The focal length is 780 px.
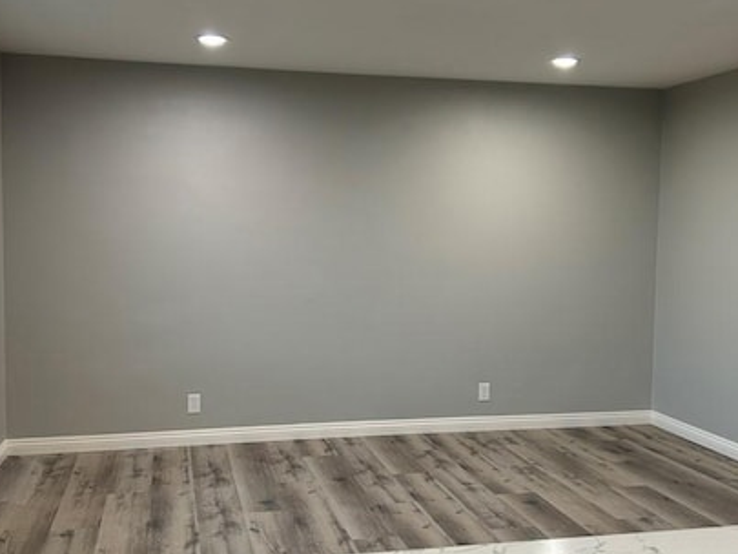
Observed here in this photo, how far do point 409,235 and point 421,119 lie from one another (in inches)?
30.5

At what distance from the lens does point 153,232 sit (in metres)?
4.86

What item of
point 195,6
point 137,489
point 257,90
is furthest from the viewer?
point 257,90

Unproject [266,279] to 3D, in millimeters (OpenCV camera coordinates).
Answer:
(-652, 18, 5030)

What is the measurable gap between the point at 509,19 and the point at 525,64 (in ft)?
3.52

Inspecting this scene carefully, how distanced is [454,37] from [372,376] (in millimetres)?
2279

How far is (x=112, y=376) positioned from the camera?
4.86 metres

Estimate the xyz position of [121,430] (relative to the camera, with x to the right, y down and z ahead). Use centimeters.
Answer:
(-154, 96, 490)

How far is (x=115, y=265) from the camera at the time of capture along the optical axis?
15.8 ft

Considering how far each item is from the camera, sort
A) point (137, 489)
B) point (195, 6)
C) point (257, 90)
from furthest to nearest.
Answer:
point (257, 90), point (137, 489), point (195, 6)

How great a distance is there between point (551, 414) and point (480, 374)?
24.3 inches

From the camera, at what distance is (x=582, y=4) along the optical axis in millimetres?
3437

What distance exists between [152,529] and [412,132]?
2.93 meters

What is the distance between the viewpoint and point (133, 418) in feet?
16.1

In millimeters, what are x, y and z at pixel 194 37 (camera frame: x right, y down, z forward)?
(-906, -1242, 4090)

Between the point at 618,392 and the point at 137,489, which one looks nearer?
the point at 137,489

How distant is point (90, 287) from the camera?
15.7ft

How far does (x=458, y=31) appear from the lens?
154 inches

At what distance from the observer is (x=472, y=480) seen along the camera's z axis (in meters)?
4.37

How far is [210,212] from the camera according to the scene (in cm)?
492

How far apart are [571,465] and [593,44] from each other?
94.9 inches

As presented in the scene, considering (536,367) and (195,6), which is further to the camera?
(536,367)

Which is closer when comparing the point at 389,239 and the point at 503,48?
the point at 503,48
